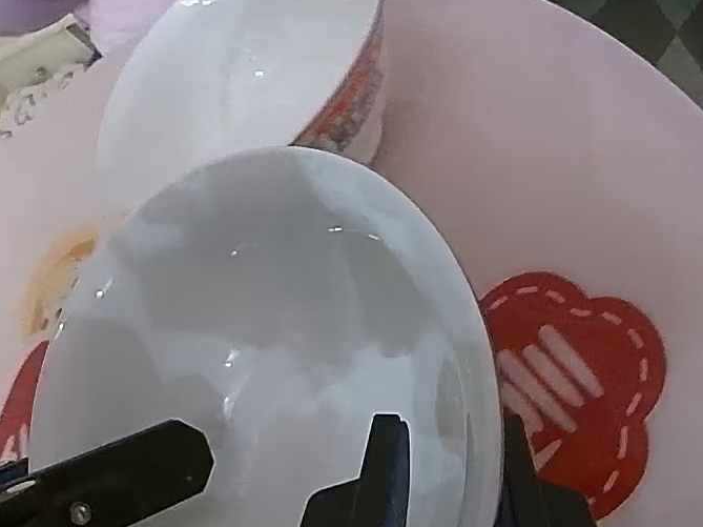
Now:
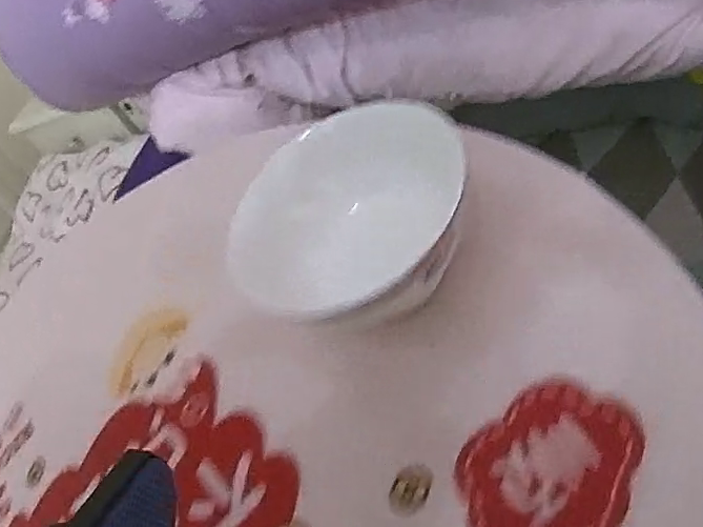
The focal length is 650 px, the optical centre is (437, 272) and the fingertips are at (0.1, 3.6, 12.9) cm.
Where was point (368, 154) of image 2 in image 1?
out of view
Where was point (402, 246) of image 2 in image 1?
[308, 93]
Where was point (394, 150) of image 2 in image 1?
out of view
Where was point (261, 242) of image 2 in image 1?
[142, 118]
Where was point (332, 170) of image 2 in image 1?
[226, 21]
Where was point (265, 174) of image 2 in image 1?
[150, 37]
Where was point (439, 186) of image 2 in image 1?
[350, 12]
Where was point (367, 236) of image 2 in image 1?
[266, 89]
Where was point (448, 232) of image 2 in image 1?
[364, 69]
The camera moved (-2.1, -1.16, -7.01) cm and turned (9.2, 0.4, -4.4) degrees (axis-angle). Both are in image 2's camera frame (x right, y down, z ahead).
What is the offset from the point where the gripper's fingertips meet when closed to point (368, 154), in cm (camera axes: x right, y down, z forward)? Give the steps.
Match in image 1: out of view, so can't triangulate
Depth ≈ 28.4 cm
Right of the camera = (x - centre x) × depth / focal length = (368 - 437) × 28.4 / 650 = -3.0 cm
Down from the camera = (y - centre y) × depth / focal length = (154 - 272) × 28.4 / 650 = -5.2 cm
Offset = (right, down, depth) - fingertips = (-3.0, -5.2, 28.4) - (0.1, 3.6, 12.9) = (-3.1, -8.8, 15.5) cm
Between the fingers? no
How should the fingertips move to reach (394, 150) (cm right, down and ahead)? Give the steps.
Match in image 1: out of view, so can't triangulate
Depth ≈ 27.7 cm
Right of the camera = (x - centre x) × depth / focal length = (394 - 437) × 27.7 / 650 = -1.8 cm
Down from the camera = (y - centre y) × depth / focal length = (150 - 272) × 27.7 / 650 = -5.2 cm
Offset = (right, down, depth) - fingertips = (-1.8, -5.2, 27.7) - (0.1, 3.6, 12.9) = (-1.9, -8.8, 14.8) cm
Between the fingers? no
